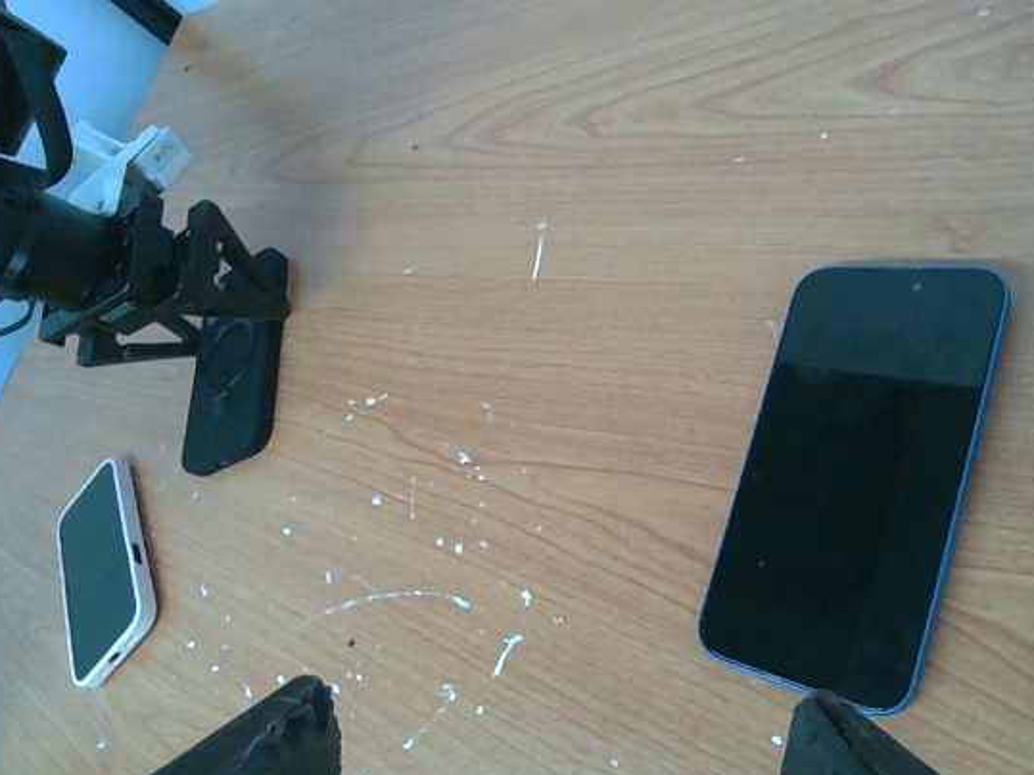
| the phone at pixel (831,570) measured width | 0.071 metres |
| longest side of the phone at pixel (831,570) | 0.147 metres |
